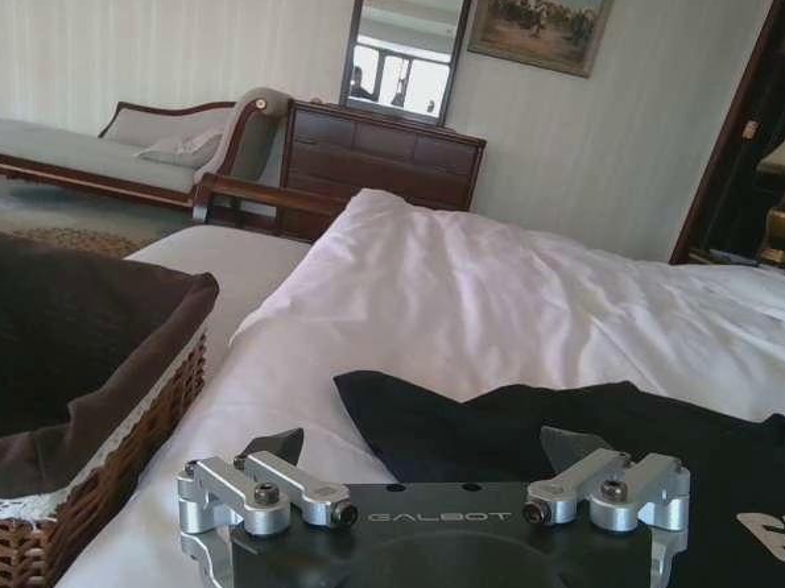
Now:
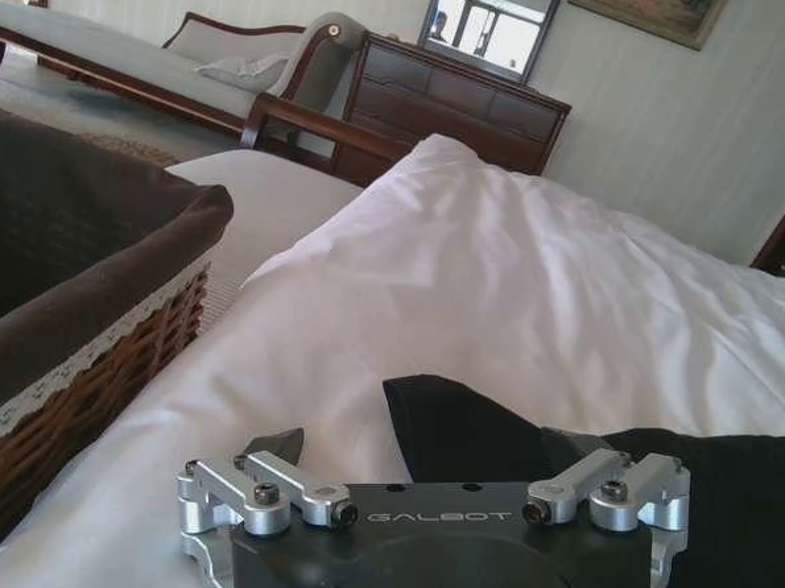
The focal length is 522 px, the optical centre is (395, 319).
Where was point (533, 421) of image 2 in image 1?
[442, 396]
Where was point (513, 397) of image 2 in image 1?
[429, 383]
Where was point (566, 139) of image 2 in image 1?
[488, 168]
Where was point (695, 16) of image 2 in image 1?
[579, 50]
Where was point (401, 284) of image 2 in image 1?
[343, 320]
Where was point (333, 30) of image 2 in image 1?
[260, 104]
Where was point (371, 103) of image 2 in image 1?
[305, 162]
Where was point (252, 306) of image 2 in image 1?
[246, 349]
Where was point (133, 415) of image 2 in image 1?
[195, 415]
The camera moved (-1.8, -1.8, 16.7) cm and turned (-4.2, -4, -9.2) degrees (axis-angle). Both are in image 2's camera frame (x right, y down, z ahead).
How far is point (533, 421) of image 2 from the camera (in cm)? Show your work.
Same point in image 1: (442, 396)
Lens distortion: small
Without the rotation = (442, 396) rotated by (4.2, 4, 9.2) degrees = (468, 367)
Parallax in x = 468 - 533 = -65 px
Pixels from centre = 468 - 395 = 73 px
Depth = (focal length * move right - pixels from centre * move ahead) / parallax = (522 * (-1.8) - 73 * 16.7) / (-65) = (-939.6 - 1219.1) / (-65) = -2158.7 / (-65) = 33.2 cm
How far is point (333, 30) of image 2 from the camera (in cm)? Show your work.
Same point in image 1: (260, 104)
Lens distortion: small
Without the rotation = (260, 104) rotated by (4.2, 4, 9.2) degrees = (334, 45)
Parallax in y = 45 - 30 = 15 px
Pixels from centre = 45 - 319 = -274 px
Depth = (focal length * move down - pixels from centre * move ahead) / parallax = (522 * (-1.8) - (-274) * 16.7) / 15 = (-939.6 - (-4575.8)) / 15 = 3636.2 / 15 = 242.4 cm
